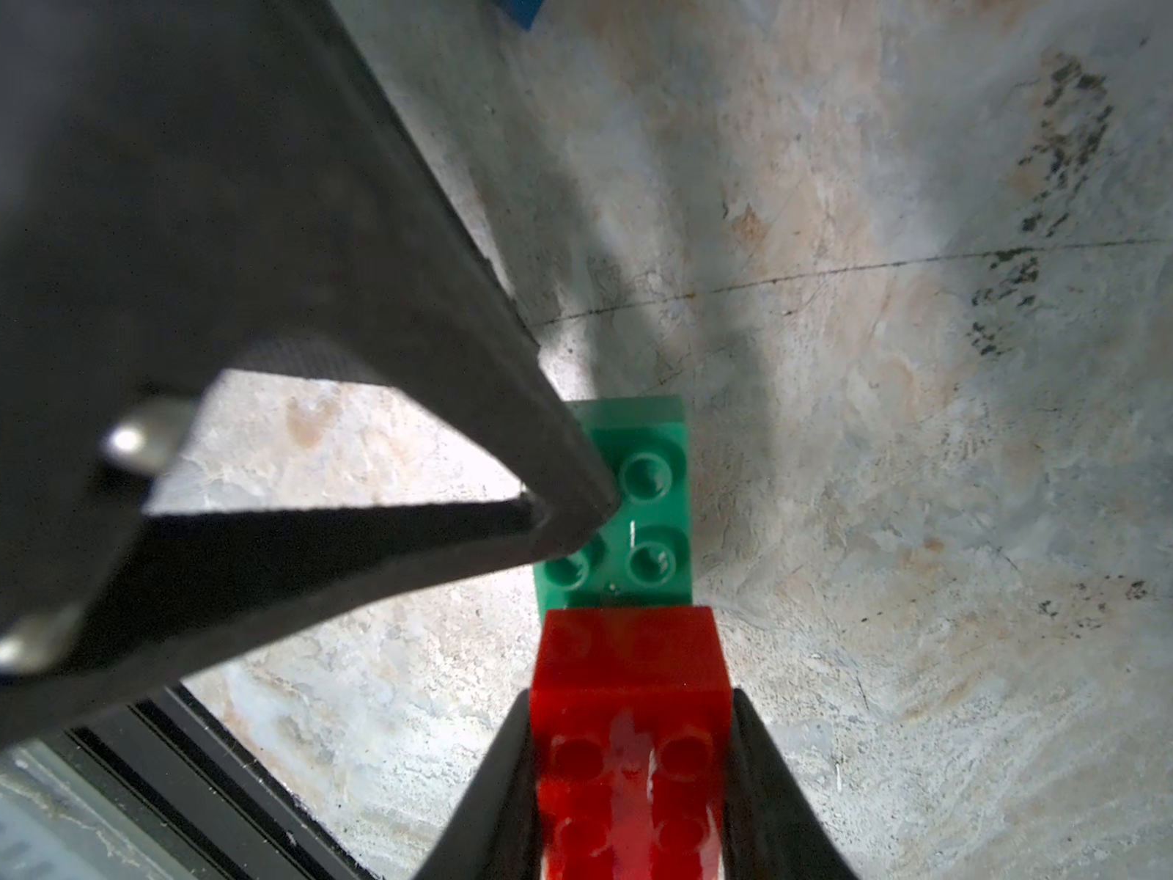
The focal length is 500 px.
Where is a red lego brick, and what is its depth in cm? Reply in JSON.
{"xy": [628, 698], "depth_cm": 7.7}
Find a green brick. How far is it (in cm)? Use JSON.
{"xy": [633, 563], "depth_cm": 9.3}
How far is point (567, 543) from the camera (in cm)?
8.6
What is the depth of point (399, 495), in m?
0.14
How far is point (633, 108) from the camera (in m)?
0.11
